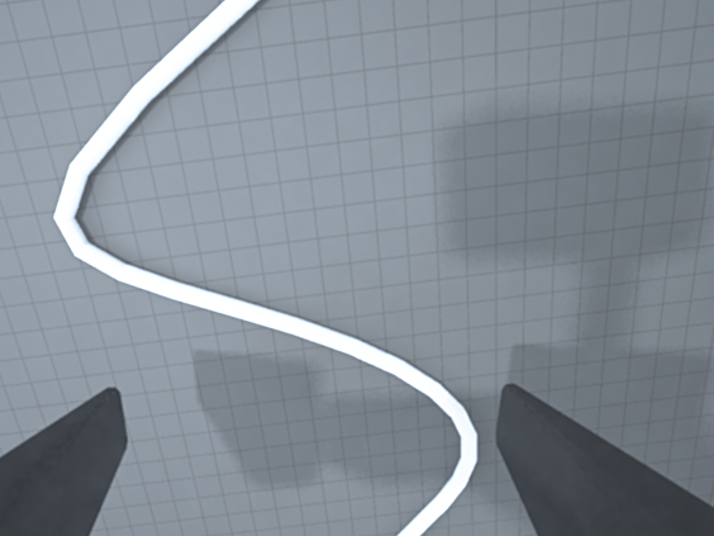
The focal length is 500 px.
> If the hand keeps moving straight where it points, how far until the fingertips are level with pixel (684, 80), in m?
0.036 m
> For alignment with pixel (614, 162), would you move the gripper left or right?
Right
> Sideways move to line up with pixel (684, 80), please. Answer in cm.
9.7 cm to the right
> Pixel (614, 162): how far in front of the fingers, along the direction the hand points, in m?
0.035 m
